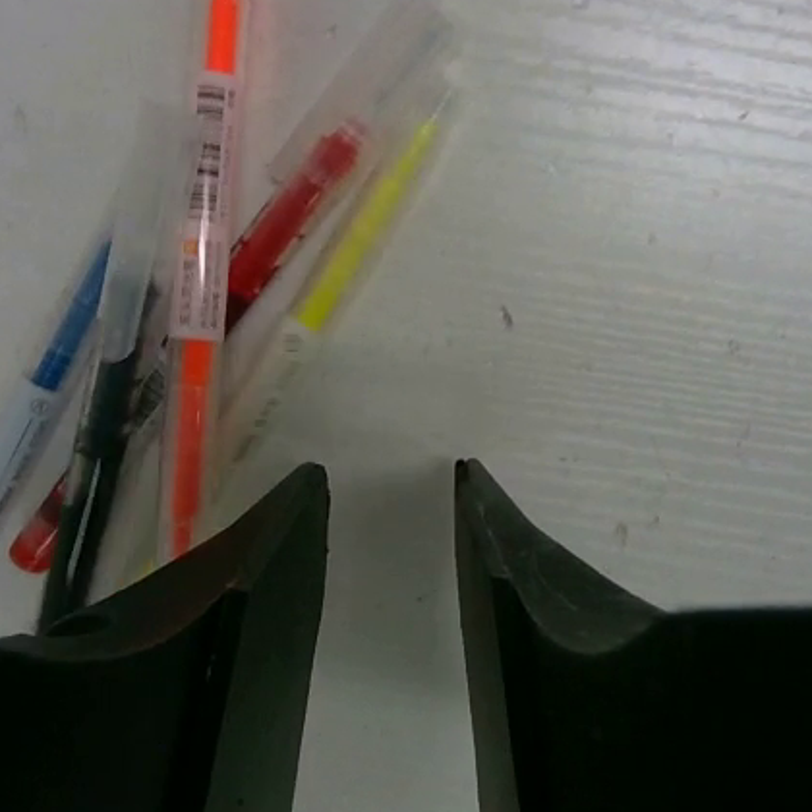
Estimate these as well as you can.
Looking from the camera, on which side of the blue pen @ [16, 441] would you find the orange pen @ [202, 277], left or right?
right

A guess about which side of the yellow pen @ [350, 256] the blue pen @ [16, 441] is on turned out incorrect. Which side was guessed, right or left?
right

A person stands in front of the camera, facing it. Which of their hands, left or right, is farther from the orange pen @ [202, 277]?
left

